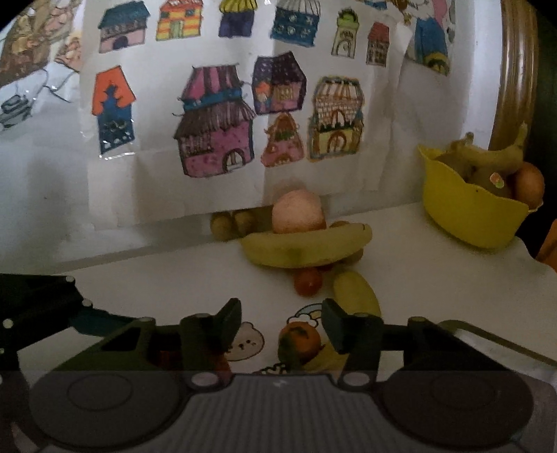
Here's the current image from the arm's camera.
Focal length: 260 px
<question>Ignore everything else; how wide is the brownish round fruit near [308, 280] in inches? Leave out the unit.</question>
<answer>1.0</answer>
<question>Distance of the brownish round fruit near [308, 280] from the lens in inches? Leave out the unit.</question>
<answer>8.9</answer>
